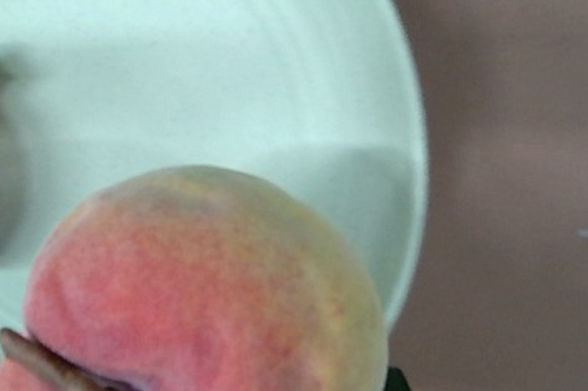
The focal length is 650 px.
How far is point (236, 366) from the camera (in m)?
0.109
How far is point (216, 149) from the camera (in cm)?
21.0
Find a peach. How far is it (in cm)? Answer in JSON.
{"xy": [209, 319], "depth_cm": 11.2}
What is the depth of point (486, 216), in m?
0.194
